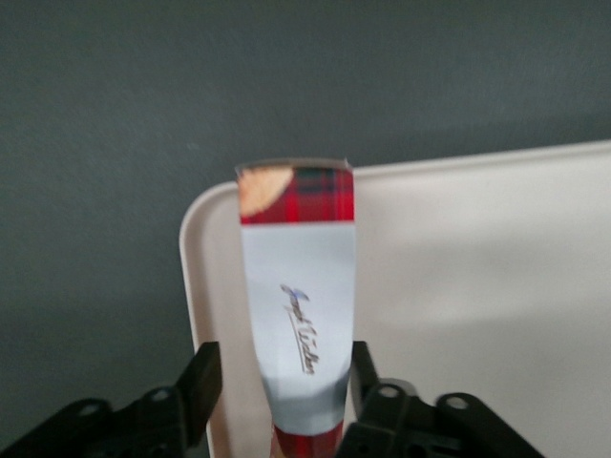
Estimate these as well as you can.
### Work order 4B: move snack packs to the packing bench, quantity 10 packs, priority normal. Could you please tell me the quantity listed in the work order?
10 packs

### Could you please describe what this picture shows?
A white package with red tartan ends is between two black gripper jaws, above a cream-coloured tray on a dark grey surface.

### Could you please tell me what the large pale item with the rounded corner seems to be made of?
It seems to be made of smooth plastic.

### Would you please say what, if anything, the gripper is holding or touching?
It appears to be holding a white package with red tartan ends between its jaws.

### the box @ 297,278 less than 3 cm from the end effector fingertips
no

